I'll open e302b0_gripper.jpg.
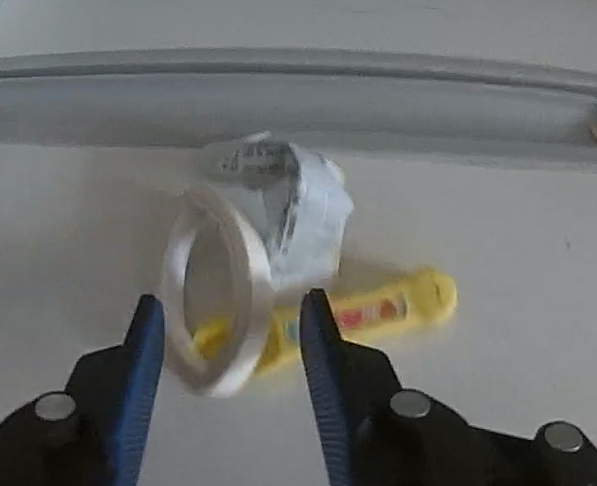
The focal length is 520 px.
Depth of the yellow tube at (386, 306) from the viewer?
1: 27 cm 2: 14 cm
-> 2
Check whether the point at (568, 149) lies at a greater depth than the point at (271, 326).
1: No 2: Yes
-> 2
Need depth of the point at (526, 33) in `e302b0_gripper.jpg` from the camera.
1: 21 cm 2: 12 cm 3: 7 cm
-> 1
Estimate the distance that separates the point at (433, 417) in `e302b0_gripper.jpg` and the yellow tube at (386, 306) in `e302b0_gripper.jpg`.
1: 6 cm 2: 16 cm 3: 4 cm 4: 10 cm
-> 1
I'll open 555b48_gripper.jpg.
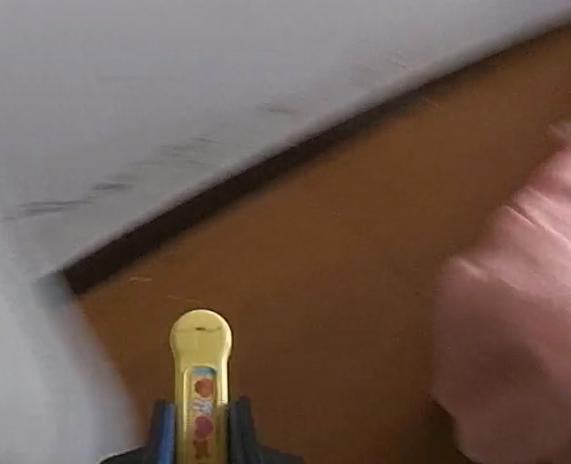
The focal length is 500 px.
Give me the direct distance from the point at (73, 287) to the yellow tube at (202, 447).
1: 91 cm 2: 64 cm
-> 1
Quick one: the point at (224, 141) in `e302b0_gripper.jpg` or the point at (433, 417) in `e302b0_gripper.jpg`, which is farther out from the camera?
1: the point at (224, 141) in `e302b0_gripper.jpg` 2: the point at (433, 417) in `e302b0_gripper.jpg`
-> 1
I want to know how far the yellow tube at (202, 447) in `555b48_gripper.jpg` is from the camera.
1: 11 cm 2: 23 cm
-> 1
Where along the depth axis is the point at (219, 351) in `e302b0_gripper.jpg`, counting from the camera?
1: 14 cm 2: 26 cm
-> 1
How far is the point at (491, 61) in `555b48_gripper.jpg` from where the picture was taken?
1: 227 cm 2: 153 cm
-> 2
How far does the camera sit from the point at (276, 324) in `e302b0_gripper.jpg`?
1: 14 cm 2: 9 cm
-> 1
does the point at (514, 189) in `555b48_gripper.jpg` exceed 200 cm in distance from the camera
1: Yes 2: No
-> 2
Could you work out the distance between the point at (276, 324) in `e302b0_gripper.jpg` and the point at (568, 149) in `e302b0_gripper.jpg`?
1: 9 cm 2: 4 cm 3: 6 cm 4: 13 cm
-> 4
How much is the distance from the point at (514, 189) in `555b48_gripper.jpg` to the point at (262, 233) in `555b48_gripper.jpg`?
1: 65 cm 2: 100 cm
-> 1
